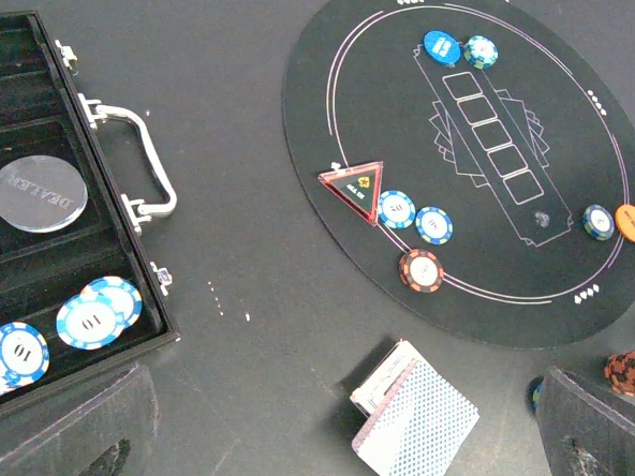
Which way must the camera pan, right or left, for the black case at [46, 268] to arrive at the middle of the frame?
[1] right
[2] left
2
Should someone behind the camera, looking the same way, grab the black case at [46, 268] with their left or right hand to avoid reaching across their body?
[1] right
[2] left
2
